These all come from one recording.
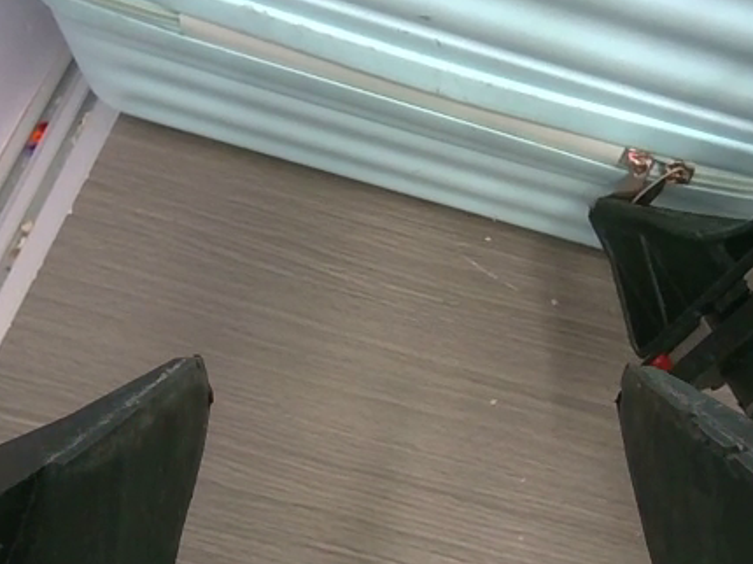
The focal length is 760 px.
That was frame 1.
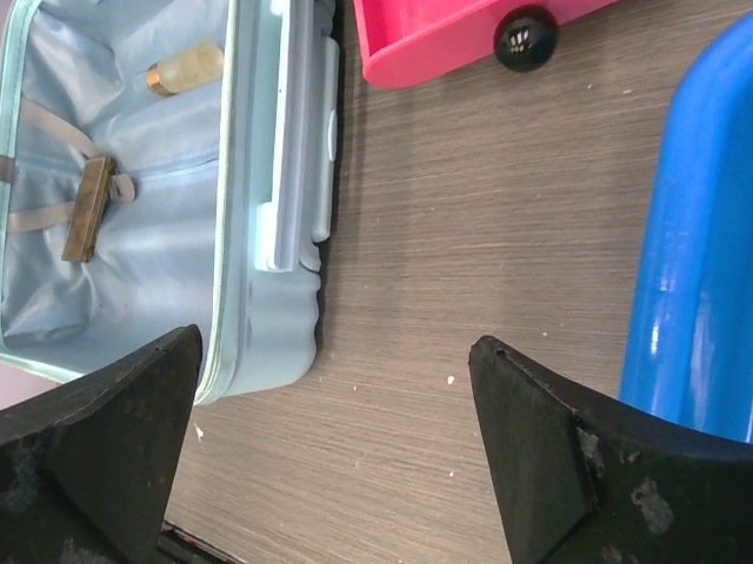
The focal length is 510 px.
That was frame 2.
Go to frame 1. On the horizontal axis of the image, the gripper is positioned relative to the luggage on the left.
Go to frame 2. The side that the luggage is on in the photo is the left.
